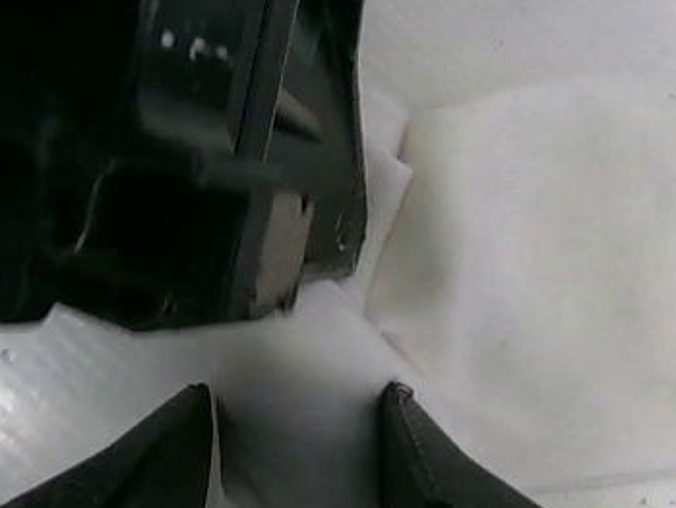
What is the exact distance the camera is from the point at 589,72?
174mm

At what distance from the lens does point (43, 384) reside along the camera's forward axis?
0.150 meters

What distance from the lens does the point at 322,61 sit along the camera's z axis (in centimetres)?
11.3

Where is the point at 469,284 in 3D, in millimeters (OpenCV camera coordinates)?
(28, 7, 164)

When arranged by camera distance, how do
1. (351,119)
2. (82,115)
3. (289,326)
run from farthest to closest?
(289,326) → (351,119) → (82,115)

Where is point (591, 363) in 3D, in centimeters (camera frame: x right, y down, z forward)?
(5.6, 2.4, 16.8)

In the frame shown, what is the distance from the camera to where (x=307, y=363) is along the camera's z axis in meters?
0.149

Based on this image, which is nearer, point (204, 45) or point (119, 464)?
point (204, 45)

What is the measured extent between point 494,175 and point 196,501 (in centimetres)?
9.2

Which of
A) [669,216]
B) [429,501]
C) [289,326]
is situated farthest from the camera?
[669,216]

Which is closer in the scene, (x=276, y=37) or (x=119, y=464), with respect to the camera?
(x=276, y=37)

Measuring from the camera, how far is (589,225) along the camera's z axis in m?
0.171

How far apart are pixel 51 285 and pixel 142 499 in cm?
4.4

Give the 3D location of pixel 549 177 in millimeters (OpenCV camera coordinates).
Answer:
(46, -17, 170)

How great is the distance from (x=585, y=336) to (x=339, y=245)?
2.58 inches

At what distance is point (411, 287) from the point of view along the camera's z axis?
6.40 inches

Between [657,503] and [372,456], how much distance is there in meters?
0.068

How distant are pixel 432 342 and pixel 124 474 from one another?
8.2cm

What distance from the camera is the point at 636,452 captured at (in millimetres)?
168

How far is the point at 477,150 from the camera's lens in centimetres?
16.8

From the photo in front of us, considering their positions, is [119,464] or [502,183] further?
[502,183]

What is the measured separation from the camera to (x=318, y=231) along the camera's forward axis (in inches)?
4.93

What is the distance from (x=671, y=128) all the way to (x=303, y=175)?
10.2 centimetres
